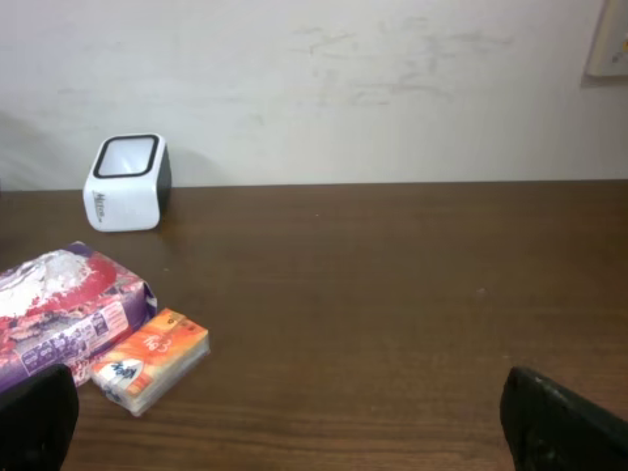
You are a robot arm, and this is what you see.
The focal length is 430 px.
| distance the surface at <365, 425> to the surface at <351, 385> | 3 cm |
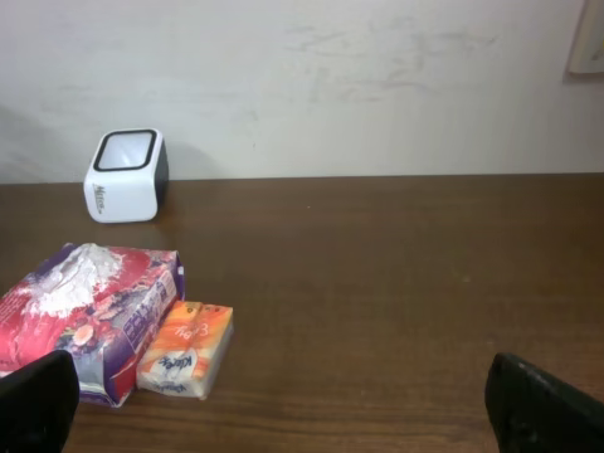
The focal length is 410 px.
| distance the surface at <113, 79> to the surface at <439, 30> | 45 cm |
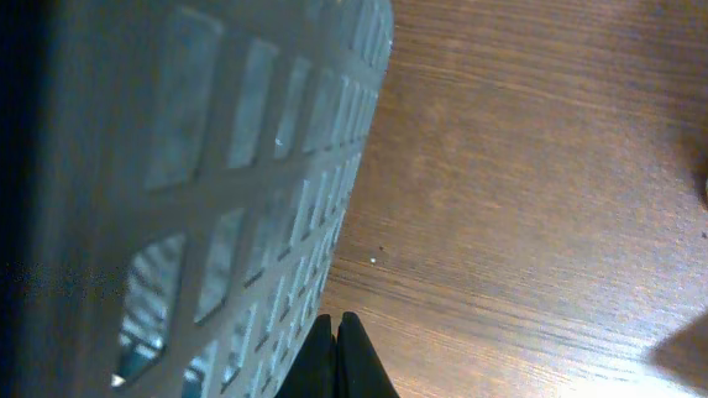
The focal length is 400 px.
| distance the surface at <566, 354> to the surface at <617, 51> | 20 cm |
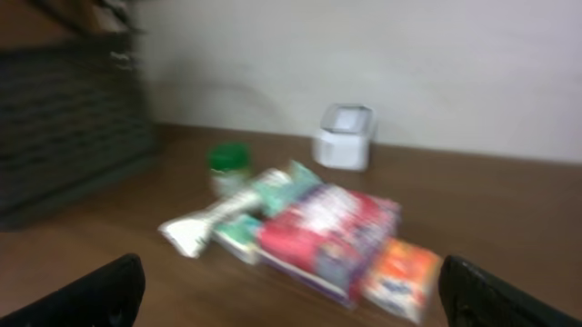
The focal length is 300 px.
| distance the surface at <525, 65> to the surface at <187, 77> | 78 cm |
